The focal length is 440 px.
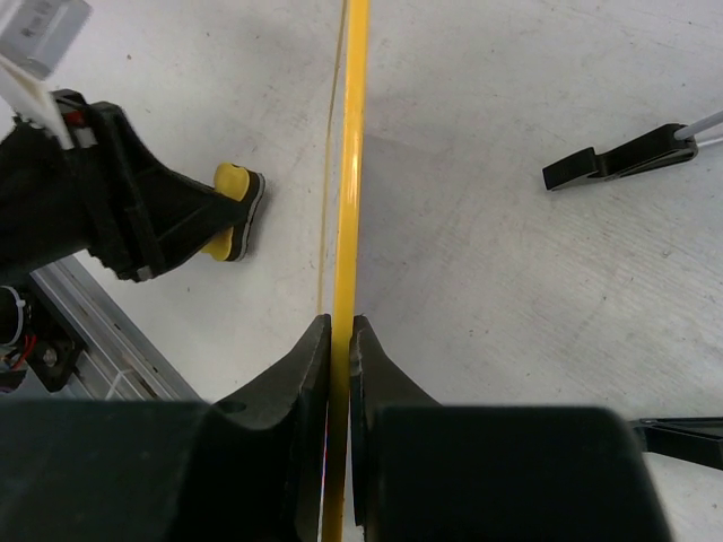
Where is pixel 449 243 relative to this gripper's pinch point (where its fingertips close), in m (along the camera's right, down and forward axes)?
(0.064, -0.039, 0.142)

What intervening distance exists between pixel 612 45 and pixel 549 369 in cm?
19.3

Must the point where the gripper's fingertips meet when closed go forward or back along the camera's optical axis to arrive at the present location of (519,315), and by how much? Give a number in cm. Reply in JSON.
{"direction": "forward", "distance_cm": 12.1}

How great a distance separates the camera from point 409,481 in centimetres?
3.3

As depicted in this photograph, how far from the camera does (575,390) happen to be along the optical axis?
255mm

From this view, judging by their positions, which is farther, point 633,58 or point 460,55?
point 460,55

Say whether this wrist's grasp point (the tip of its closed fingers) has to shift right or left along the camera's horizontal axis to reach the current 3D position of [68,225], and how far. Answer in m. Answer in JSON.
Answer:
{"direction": "left", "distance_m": 0.147}

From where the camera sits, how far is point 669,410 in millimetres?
235

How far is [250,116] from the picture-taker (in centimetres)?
36.8

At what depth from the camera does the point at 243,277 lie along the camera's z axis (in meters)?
0.364

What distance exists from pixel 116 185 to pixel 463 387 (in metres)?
0.235

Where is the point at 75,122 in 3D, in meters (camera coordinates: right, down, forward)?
(-0.141, -0.076, 0.215)

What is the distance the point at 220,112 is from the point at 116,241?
0.188m

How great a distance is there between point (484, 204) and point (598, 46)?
111 millimetres

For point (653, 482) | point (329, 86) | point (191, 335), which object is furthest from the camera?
point (191, 335)

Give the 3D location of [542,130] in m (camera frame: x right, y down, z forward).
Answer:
(0.111, -0.090, 0.269)

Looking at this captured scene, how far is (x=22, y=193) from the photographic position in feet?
0.702

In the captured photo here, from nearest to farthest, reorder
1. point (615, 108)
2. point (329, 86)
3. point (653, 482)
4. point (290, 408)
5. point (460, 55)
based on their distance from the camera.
point (653, 482) < point (290, 408) < point (615, 108) < point (460, 55) < point (329, 86)

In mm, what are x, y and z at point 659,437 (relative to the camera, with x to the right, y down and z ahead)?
(150, 81, 221)

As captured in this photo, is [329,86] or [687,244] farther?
[329,86]

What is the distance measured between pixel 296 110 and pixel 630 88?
0.229 meters

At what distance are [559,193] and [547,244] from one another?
31 mm

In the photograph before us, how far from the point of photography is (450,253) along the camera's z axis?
0.954ft

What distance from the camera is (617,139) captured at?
25.1cm

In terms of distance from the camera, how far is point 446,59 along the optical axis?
297 mm

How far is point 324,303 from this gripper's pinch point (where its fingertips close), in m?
0.182
